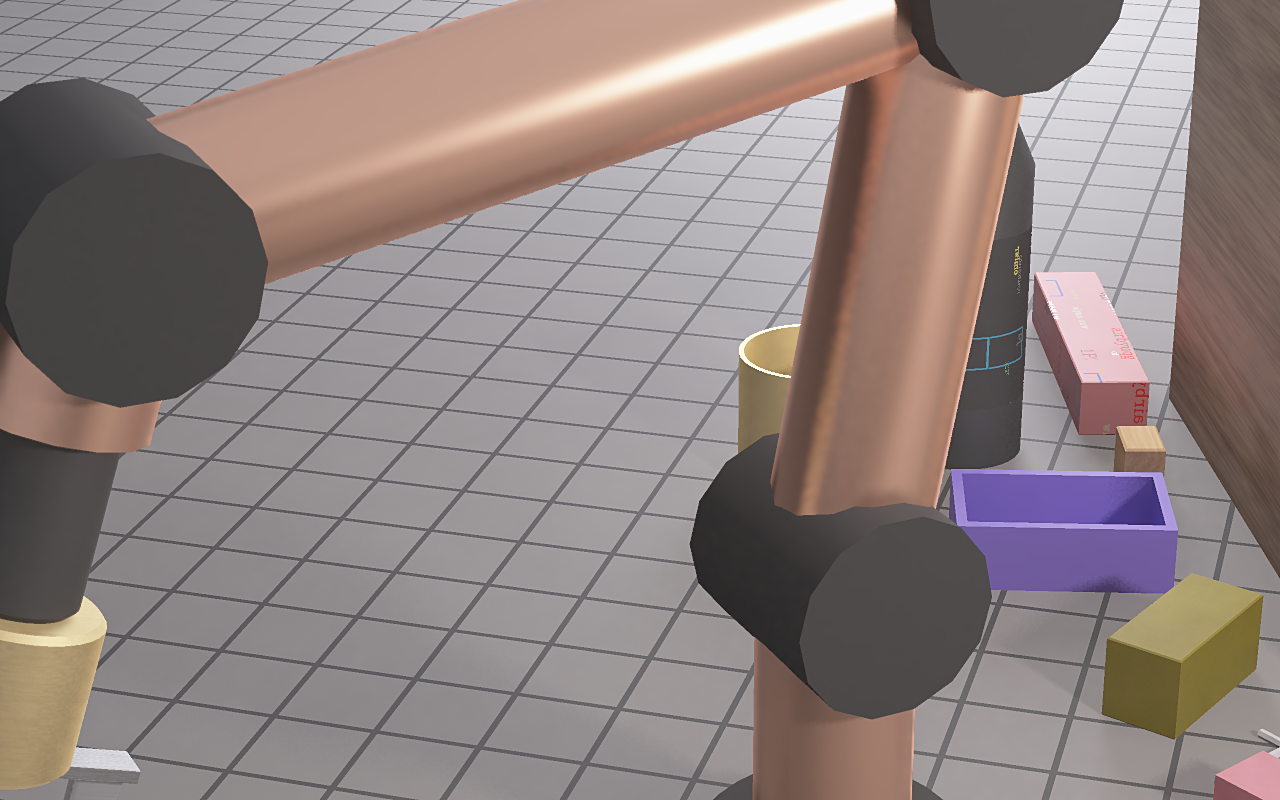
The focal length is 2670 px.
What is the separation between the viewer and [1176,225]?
205.1 cm

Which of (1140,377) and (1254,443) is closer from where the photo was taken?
(1254,443)

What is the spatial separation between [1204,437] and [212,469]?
617 mm

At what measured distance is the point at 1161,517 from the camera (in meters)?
1.503

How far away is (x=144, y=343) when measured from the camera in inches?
36.92

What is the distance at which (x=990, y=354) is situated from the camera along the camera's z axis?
1.618 m

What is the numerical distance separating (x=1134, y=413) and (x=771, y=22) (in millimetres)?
739

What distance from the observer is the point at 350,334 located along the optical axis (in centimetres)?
185.9

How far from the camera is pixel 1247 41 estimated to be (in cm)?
154.0

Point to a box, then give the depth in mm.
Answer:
[1181, 655], 1335 mm

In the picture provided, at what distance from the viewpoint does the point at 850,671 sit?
111.8 cm

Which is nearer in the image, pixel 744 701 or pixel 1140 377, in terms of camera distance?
pixel 744 701

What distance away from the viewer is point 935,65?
105.0 centimetres

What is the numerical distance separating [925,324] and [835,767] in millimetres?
205

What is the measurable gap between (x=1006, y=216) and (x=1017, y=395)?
0.403ft

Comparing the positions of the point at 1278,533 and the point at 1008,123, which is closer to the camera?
the point at 1008,123

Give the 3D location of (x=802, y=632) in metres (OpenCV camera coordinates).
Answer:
(0.067, 0.096, 1.099)

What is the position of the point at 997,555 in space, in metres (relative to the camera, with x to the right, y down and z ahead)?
(0.200, 0.087, 1.491)
